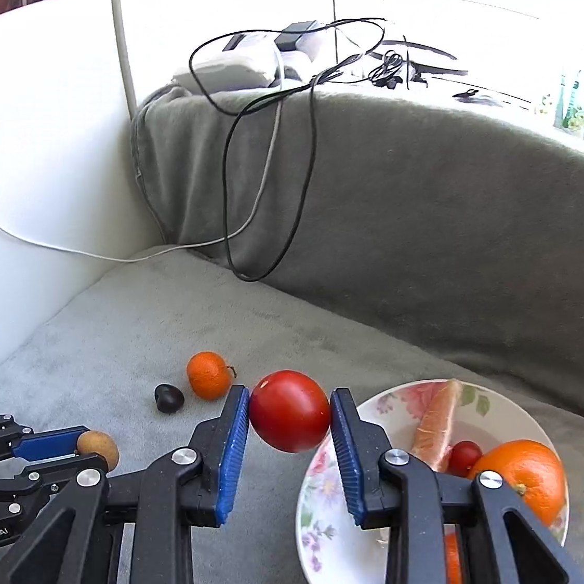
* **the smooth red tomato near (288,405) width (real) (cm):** 3.2
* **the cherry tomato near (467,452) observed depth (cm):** 16.7
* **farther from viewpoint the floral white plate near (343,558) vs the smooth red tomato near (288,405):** floral white plate
